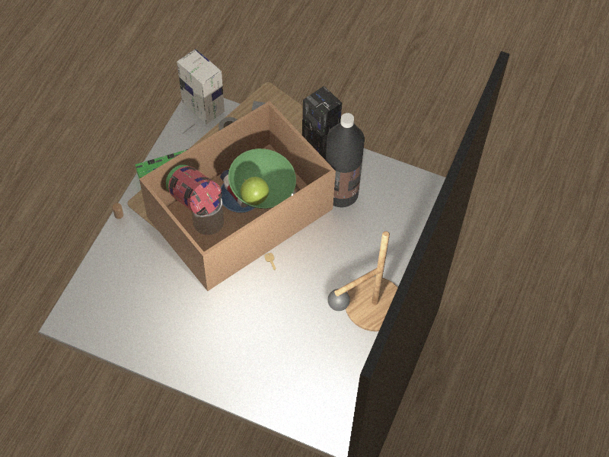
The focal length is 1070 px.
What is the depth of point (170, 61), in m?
3.82
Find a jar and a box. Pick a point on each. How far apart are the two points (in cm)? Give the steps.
Jar: at (193, 190), depth ~ 245.3 cm
Box: at (201, 86), depth ~ 266.8 cm
Gap across the image ~ 26.5 cm
Depth gap = 266.8 - 245.3 = 21.5 cm
Total distance = sqrt(gap across the image**2 + depth gap**2) = sqrt(26.5**2 + 21.5**2) = 34.1 cm
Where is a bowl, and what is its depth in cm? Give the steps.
Pixel: (266, 170)
Opposite edges: (235, 195), (287, 160)
Size in pixels = sqrt((287 - 235)**2 + (195 - 160)**2) = 63 px
Physical size ~ 15.5 cm
Distance = focal length * physical size / size in pixels = 1070 * 15.5 / 63 = 263.3 cm
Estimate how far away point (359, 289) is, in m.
2.54
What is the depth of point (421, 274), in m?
2.15
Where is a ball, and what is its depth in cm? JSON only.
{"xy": [338, 301], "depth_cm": 232.3}
